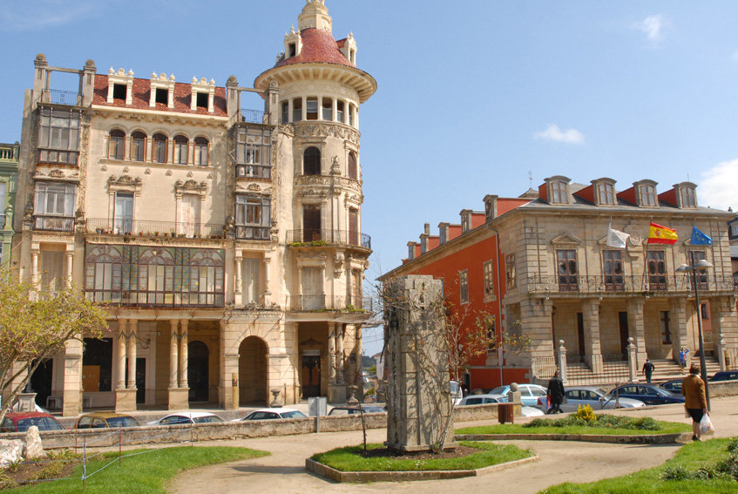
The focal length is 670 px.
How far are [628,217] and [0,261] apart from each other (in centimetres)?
3684

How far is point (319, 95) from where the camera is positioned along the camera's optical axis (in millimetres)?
43522

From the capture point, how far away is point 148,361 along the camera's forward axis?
39198mm

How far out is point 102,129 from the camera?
1530 inches

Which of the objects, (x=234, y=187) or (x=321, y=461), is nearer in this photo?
(x=321, y=461)

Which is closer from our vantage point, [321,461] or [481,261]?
[321,461]

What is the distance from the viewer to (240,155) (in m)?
40.5

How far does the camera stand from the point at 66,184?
3719 centimetres

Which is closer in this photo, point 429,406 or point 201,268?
point 429,406

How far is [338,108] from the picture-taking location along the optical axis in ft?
145

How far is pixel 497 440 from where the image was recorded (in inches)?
725

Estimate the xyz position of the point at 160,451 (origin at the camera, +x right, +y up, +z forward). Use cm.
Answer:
(-554, -545, 1802)

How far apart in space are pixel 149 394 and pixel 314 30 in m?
26.0

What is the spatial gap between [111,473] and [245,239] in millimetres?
25888

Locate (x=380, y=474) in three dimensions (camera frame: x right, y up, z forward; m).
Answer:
(0.23, -4.49, 13.27)

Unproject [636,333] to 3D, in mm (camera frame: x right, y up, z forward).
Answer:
(16787, -5413, 41771)

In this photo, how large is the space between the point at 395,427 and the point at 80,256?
27.5m

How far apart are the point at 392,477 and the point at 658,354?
36.2m

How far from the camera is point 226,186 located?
40600 mm

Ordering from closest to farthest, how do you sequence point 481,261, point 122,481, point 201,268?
1. point 122,481
2. point 201,268
3. point 481,261

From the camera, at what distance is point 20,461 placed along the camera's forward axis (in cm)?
1523

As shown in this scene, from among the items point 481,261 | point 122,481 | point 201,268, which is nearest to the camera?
point 122,481

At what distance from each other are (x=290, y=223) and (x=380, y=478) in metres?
29.8
